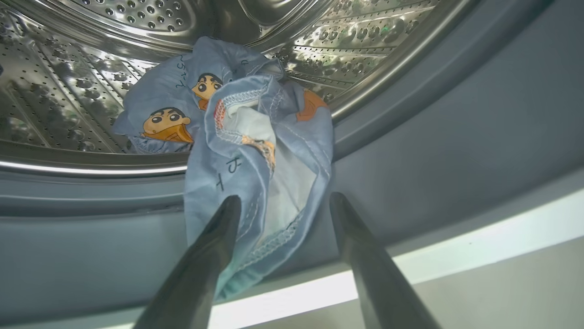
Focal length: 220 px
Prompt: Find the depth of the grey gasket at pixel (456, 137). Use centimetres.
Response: Approximately 9 cm

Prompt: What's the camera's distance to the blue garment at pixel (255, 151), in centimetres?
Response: Approximately 11 cm

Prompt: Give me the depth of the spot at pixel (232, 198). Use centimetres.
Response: Approximately 10 cm

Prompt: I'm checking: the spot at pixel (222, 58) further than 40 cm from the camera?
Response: No

